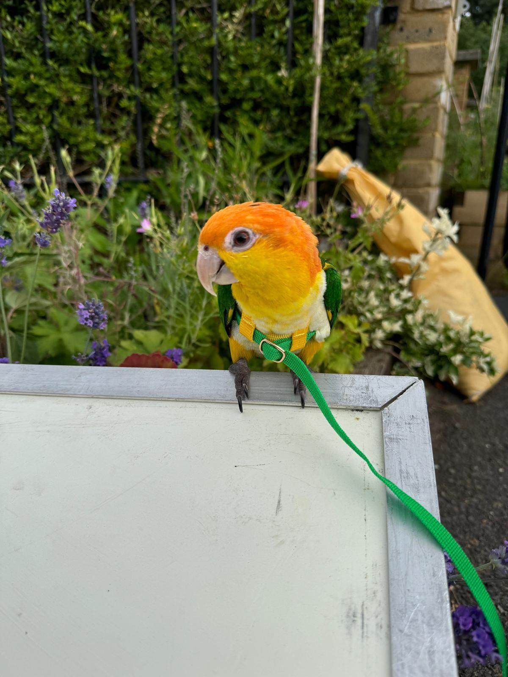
Query: How far is it from the plant stem at pixel (x=28, y=306) over to the bird harness at pixel (x=277, y=340), in mm?
Result: Roughly 276 millimeters.
Query: Give me the depth of the parrot. Report lengths in mm.
Result: I'd say 384 millimeters.
Query: Estimate the camera's range to the bird harness at pixel (x=277, y=340). Report lengths in mm.
Result: Maybe 422 millimeters.
Query: Give me the direct distance from the parrot at pixel (x=267, y=283) to the spot at pixel (x=494, y=473). Report lengths in mm.
Result: It's about 433 millimeters.
Query: 200 millimeters — is the plant stem at pixel (x=28, y=306) closer than that to the camera? Reply YES or NO.
Result: NO.
Query: So how far away from us is the spot at pixel (x=494, y=473) in this picture, in mm?
Result: Approximately 663 millimeters.
